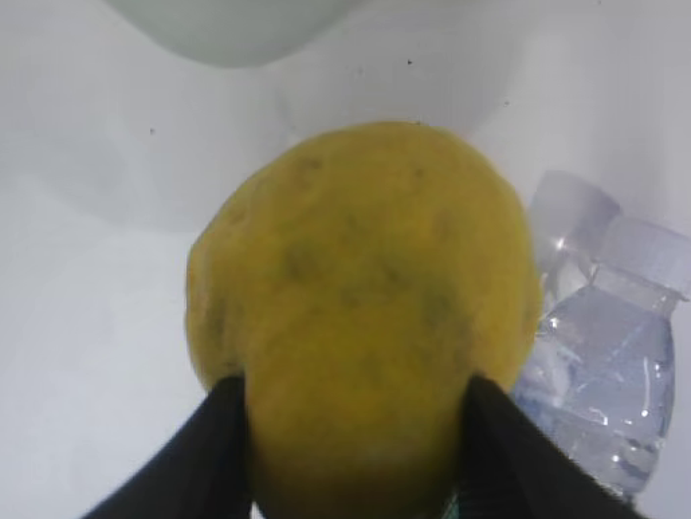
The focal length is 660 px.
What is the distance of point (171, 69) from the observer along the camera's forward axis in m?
0.21

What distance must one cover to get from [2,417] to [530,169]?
206 mm

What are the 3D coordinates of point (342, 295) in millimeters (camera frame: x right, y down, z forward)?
(0, 5, 99)

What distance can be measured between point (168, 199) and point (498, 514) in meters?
0.16

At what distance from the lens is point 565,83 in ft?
0.78

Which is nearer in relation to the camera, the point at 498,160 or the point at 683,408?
the point at 498,160

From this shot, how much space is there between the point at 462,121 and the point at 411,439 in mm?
160

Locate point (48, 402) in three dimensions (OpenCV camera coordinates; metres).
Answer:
(-0.103, 0.050, 0.231)

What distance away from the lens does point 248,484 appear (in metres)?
0.10

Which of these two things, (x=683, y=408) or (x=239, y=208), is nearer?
(x=239, y=208)

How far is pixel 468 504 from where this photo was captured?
4.29 inches

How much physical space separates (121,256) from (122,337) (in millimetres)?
29

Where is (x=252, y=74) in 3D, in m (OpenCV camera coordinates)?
(-0.030, -0.061, 0.216)

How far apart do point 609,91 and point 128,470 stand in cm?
22.2

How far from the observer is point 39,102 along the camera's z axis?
20.7 centimetres

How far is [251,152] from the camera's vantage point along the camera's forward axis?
0.729 ft

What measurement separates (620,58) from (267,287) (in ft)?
0.62

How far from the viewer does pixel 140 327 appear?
0.754 ft

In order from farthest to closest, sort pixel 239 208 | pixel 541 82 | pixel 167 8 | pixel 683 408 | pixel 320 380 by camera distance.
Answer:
1. pixel 683 408
2. pixel 541 82
3. pixel 167 8
4. pixel 239 208
5. pixel 320 380

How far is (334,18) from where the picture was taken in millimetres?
216

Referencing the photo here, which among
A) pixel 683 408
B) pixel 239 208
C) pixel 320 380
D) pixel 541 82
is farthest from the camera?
pixel 683 408

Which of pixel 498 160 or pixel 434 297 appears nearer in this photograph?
pixel 434 297

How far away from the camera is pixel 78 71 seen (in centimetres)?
20.7
